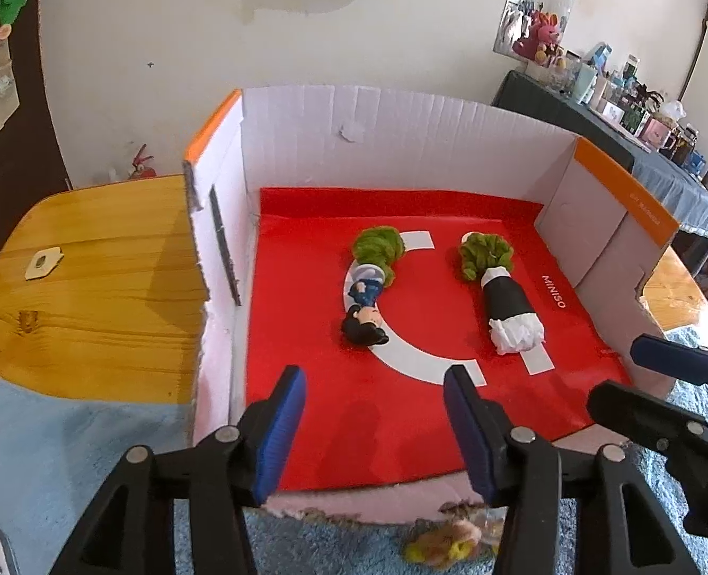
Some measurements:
Prompt: Using depth, how far is point (523, 343) from point (425, 293)?
a) 3.3 cm
b) 2.2 cm
c) 4.9 cm
d) 7.4 cm
Response: d

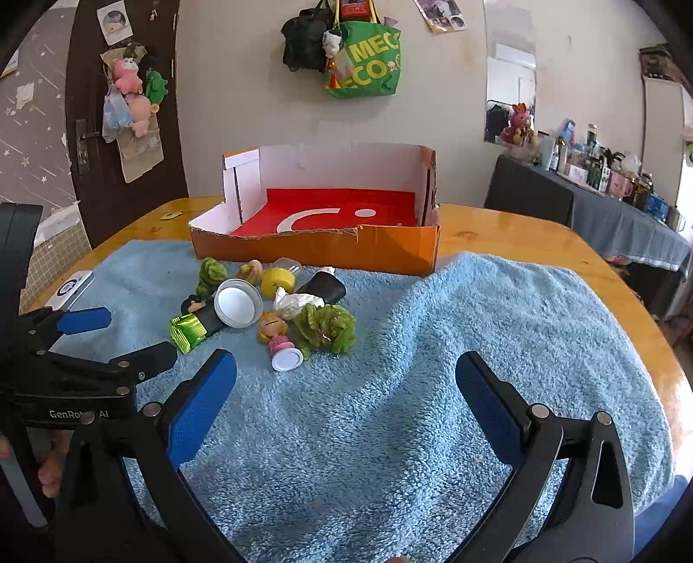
Prompt: Using depth, how far is point (434, 239) from point (247, 466)?
a) 16.0 cm
b) 22.5 cm
Response: b

